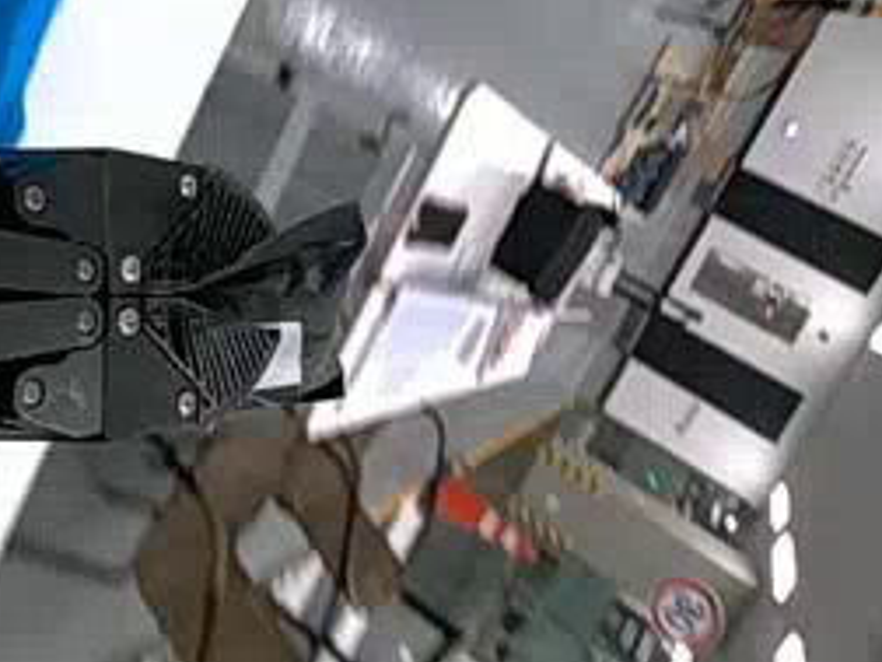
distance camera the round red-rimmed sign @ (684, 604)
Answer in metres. Roughly 4.697 metres from the viewpoint.
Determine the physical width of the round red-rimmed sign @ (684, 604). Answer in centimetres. I'd put it at 41.5 centimetres.
